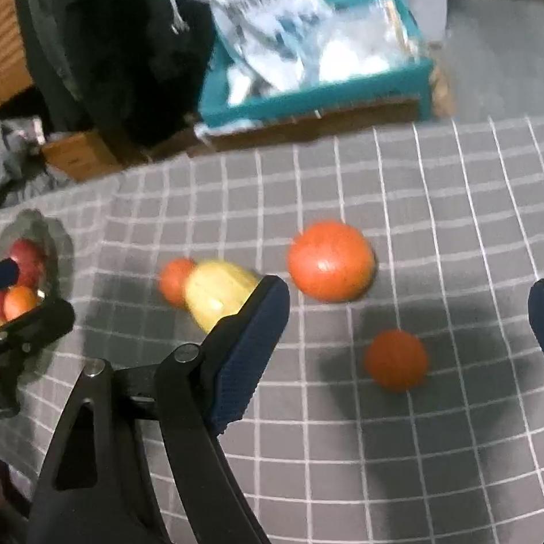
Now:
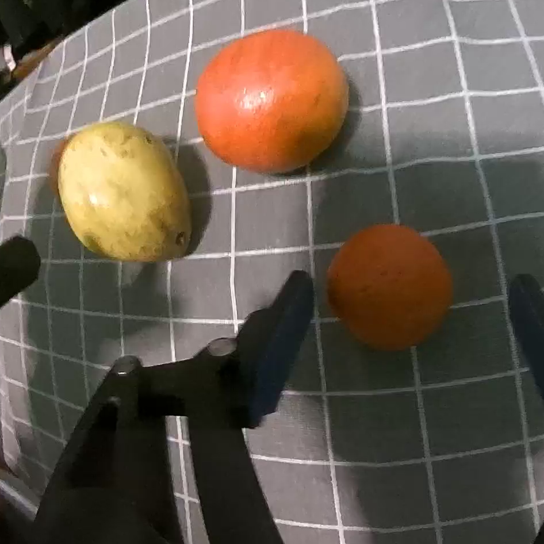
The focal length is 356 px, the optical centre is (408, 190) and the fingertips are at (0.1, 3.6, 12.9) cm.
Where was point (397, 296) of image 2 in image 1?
[402, 363]
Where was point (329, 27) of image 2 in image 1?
[357, 211]
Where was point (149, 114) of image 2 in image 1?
[234, 252]
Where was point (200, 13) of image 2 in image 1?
[268, 186]
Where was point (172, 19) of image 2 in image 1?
[246, 185]
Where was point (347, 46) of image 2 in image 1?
[368, 225]
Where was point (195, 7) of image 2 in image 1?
[263, 180]
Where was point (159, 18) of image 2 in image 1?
[234, 179]
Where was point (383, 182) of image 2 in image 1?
[392, 309]
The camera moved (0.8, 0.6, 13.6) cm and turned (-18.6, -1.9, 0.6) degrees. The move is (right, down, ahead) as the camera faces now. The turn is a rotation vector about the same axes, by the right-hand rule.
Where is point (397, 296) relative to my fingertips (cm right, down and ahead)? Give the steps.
Same point in image 1: (402, 363)
Lens distortion: too large to triangulate
Depth ≈ 10.8 cm
Right of the camera = (x - centre x) * depth / focal length = (397 - 408) * 10.8 / 356 = -0.3 cm
Down from the camera = (y - centre y) * depth / focal length = (296 - 190) * 10.8 / 356 = 3.2 cm
From the fingertips = (right, down, depth) - fingertips = (-0.3, 3.2, 10.8) - (0.1, 3.6, 12.9) = (-0.4, -0.4, -2.1) cm
Between the fingers? yes
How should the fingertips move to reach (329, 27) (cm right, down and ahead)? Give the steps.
Same point in image 1: (357, 211)
Lens distortion: too large to triangulate
Depth ≈ 18.0 cm
Right of the camera ≈ -4.4 cm
Down from the camera ≈ -9.1 cm
From the fingertips = (right, down, depth) - fingertips = (-4.4, -9.1, 18.0) - (0.1, 3.6, 12.9) = (-4.5, -12.7, 5.1) cm
Between the fingers? no
